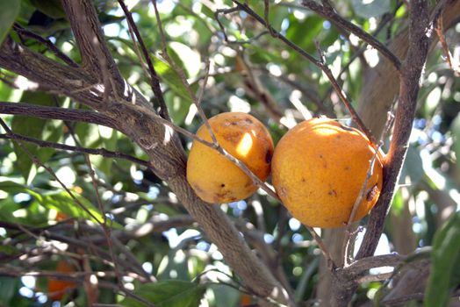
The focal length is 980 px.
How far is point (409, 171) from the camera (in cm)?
81.4
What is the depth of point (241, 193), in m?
0.674
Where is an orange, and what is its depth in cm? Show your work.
Position in the image: (325, 173)
Edges: (284, 135), (367, 212)
Size in the image = sqrt((367 - 284)^2 + (212 - 135)^2) = 113 px
Real size: about 7.3 cm
Distance = focal length * real size / size in the image = 980 * 7.3 / 113 = 63.3 cm
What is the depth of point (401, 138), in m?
0.625
